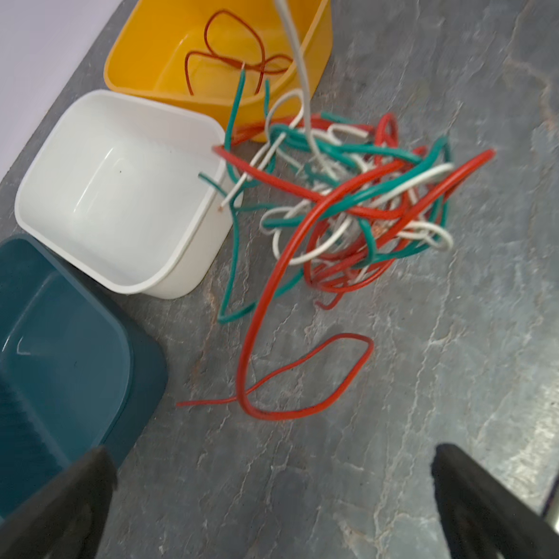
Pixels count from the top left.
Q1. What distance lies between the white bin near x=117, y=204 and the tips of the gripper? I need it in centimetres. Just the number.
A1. 36.7

